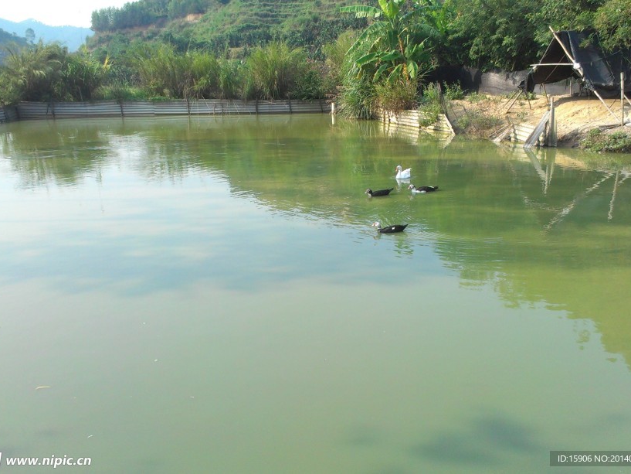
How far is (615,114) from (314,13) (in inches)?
1912

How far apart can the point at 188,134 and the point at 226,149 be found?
4.88 m

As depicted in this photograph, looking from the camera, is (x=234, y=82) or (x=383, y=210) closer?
(x=383, y=210)

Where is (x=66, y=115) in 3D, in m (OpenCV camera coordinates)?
(-12.29, -5.98, 29.37)

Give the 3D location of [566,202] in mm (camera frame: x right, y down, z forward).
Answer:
(3949, -535, 9267)

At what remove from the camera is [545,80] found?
1705cm

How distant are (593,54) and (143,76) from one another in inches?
915

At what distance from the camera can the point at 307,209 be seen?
9.22 meters

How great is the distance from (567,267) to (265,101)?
24.7 m

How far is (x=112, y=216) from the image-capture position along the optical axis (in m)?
9.15

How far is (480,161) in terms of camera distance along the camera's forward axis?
1320 centimetres

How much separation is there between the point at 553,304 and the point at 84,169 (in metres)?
11.2

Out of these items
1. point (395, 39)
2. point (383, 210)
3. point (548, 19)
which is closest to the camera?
point (383, 210)

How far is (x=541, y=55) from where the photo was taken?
1938 cm

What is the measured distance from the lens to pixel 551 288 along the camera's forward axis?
5948 millimetres

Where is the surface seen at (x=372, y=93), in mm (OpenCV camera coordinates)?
(2185, -5491, 22612)

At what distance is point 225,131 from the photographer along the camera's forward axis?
21.4 m

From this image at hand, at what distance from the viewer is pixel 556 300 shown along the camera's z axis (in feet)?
18.7

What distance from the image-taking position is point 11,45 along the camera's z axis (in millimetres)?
29333

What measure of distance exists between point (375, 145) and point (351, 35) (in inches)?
594

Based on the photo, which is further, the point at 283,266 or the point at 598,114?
the point at 598,114

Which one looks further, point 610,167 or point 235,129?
point 235,129

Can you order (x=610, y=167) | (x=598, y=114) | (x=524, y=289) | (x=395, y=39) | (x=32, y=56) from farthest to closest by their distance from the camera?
(x=32, y=56)
(x=395, y=39)
(x=598, y=114)
(x=610, y=167)
(x=524, y=289)
